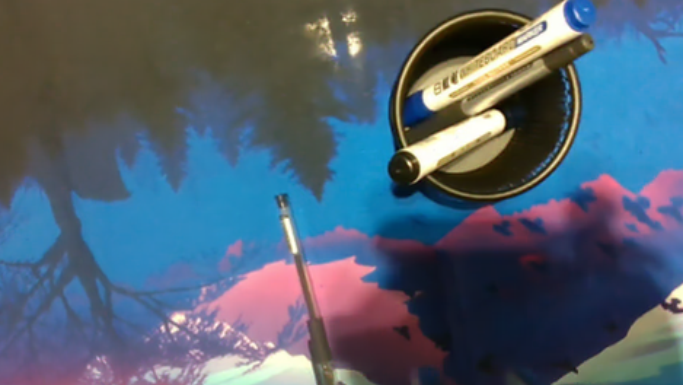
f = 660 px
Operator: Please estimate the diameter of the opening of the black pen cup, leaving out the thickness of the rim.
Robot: 8.4 cm.
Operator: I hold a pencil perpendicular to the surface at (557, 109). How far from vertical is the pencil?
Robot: 89°.
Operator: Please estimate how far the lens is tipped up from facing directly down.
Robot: 6°.
